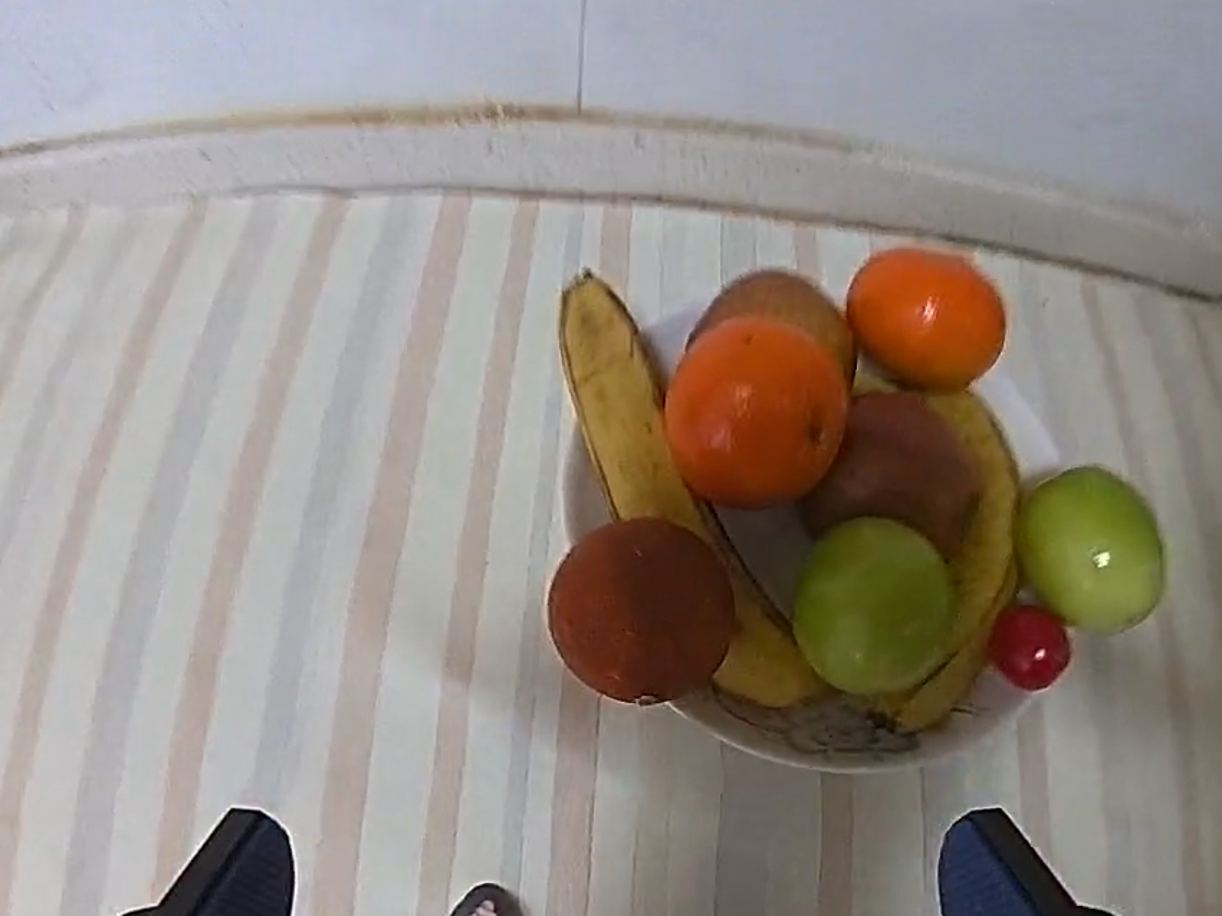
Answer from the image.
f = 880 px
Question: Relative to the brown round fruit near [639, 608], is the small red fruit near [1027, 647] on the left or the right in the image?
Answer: Right

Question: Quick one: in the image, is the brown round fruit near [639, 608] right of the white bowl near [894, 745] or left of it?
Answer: Left

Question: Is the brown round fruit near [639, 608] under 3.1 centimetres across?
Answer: No

